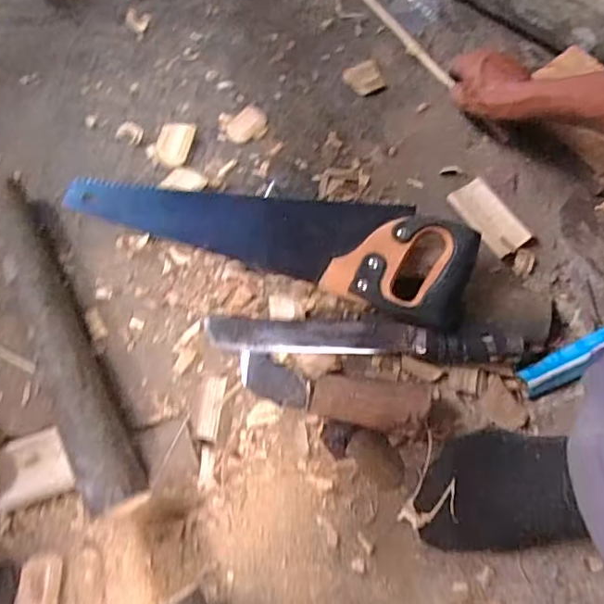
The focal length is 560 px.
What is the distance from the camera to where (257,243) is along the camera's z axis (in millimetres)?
623

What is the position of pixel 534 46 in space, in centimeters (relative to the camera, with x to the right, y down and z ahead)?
(31.2, -34.5, 72.4)

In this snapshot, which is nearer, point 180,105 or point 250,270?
point 250,270

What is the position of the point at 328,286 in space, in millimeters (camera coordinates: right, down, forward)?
(28, -18, 602)

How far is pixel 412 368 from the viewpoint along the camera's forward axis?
60.1 centimetres

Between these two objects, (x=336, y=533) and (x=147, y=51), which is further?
(x=147, y=51)

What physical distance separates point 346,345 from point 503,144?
0.32 m

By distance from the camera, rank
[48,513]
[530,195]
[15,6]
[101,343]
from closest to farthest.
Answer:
1. [48,513]
2. [101,343]
3. [530,195]
4. [15,6]

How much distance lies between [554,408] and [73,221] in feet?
1.85

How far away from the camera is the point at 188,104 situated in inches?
27.49

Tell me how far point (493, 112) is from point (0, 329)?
0.59 metres

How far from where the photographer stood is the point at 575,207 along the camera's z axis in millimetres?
663

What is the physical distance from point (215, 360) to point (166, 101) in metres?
0.35

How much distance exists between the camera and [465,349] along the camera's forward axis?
0.59m

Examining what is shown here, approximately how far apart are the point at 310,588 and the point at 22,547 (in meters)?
0.27

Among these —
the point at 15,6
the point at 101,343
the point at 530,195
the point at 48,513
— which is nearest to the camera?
the point at 48,513

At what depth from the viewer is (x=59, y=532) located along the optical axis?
544 mm

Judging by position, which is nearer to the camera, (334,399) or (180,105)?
(334,399)

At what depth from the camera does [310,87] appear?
71.3 centimetres

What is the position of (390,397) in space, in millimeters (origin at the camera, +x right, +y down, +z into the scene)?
(86, 91, 561)

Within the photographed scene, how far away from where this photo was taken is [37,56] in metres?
0.70

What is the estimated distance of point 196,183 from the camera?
2.141 ft

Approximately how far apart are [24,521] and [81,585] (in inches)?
3.10
